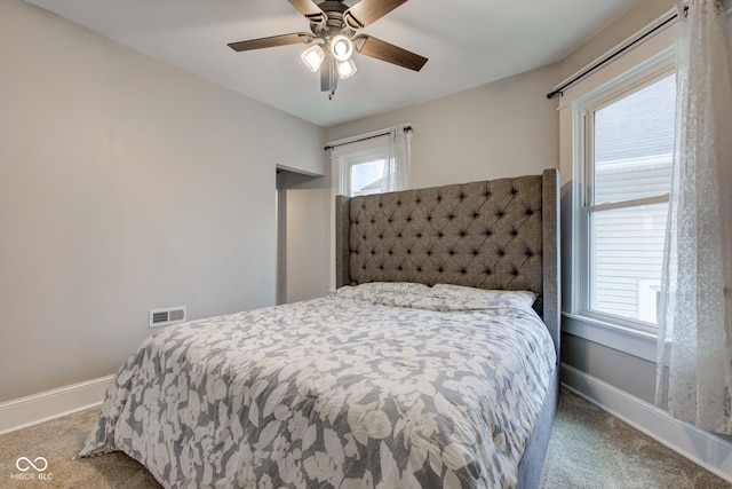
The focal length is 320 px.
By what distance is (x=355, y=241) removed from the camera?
3123 millimetres

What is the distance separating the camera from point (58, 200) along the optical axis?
2.02m

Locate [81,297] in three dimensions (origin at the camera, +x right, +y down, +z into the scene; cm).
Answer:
(-184, 34, 210)

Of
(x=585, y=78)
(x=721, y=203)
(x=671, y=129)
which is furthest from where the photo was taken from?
(x=585, y=78)

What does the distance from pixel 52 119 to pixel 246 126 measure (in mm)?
1353

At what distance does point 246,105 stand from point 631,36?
2876 millimetres

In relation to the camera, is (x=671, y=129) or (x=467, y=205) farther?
(x=467, y=205)

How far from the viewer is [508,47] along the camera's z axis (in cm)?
225

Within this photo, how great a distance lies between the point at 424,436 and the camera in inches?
28.8

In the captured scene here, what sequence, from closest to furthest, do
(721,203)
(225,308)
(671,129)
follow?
(721,203)
(671,129)
(225,308)

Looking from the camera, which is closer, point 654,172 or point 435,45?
point 654,172

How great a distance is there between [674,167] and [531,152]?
110cm

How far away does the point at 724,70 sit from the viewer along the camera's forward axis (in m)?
1.38

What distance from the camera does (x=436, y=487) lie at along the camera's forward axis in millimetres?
678

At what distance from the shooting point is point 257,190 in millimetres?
3113

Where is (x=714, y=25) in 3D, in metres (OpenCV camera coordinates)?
(1.51, -0.94, 1.40)

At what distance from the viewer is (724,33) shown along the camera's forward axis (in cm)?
141

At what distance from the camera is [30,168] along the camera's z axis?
6.30ft

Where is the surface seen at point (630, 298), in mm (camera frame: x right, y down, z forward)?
(1629, 331, 1990)

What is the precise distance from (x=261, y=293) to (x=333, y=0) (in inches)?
95.2

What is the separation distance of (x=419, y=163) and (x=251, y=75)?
1.64m

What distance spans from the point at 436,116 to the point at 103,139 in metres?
2.61
